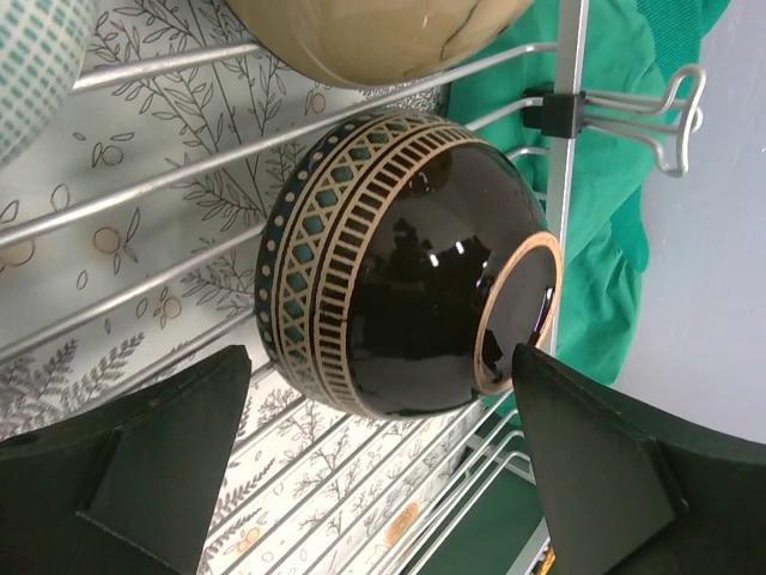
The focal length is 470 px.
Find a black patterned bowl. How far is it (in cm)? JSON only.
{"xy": [408, 268], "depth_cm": 12.2}
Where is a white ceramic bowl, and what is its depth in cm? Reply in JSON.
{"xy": [52, 66], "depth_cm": 7.5}
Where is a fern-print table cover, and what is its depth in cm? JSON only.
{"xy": [117, 137], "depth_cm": 14.1}
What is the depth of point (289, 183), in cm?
13.6
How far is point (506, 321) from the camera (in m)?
0.138
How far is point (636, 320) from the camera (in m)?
0.370
